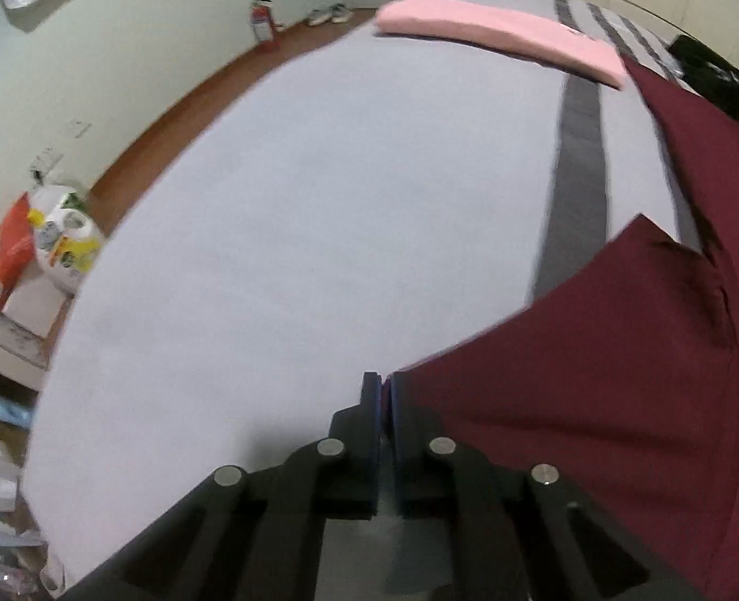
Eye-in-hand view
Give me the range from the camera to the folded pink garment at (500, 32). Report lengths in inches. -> About 10.3 in
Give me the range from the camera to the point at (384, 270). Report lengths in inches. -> About 6.9 in
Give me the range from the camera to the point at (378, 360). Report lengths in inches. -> About 6.0 in
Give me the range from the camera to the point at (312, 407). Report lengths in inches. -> About 5.7 in
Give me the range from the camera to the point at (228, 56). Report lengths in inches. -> About 57.1 in
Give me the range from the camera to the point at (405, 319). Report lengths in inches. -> About 6.3 in
